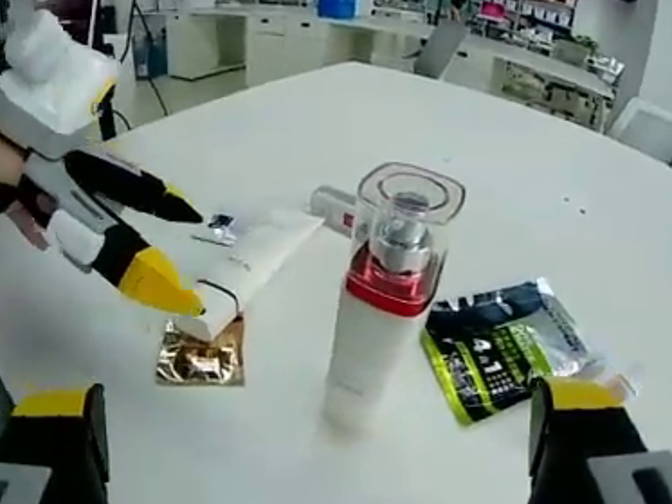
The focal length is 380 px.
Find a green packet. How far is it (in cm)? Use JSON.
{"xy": [489, 342], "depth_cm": 26.7}
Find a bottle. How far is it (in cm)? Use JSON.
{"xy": [408, 204], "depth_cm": 13.8}
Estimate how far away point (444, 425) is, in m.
0.215
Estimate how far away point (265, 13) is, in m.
2.662
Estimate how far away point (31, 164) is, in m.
0.168
